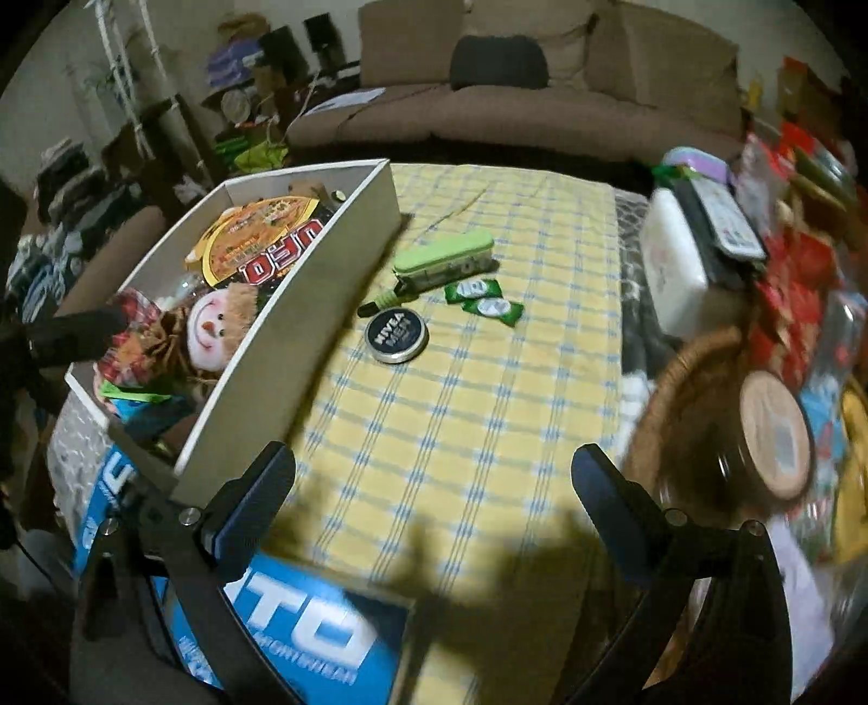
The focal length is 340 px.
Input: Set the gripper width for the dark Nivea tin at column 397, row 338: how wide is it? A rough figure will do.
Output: My estimate is 56 millimetres.
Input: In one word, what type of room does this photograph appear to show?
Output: Lounge
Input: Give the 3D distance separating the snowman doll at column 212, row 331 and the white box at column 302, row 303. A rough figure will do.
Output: Somewhere around 81 millimetres.
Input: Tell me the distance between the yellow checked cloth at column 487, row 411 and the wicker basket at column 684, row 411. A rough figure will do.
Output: About 164 millimetres.
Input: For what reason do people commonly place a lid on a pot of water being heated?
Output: To make it boil faster
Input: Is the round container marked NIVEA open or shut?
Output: It is shut.
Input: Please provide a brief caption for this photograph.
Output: Robotic gripper above assorted household items
